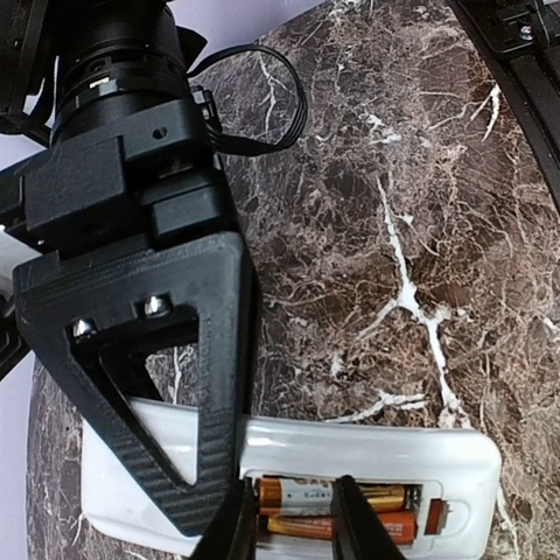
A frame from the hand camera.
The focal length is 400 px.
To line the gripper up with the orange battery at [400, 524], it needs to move 3.0cm right.
